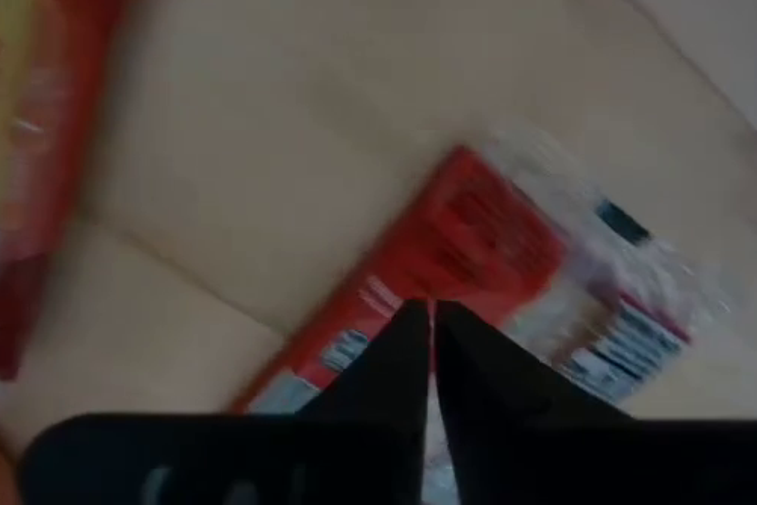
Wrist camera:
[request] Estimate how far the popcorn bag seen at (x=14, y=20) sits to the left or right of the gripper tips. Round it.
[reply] 10 cm left
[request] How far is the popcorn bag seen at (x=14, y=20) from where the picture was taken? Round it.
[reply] 11 cm
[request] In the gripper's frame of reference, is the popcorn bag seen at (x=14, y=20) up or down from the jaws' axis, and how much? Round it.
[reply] 6 cm up
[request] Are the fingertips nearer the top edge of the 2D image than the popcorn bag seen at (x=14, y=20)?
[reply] no
